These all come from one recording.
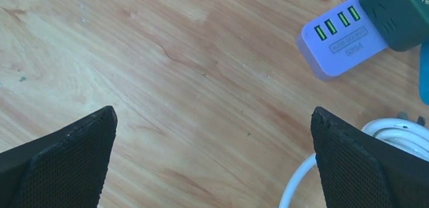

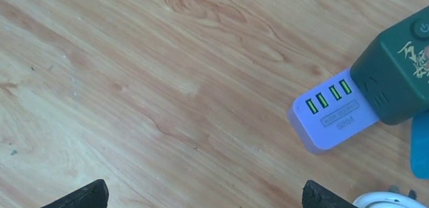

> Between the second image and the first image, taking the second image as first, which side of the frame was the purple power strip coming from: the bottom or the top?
the bottom
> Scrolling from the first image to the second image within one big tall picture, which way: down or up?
up
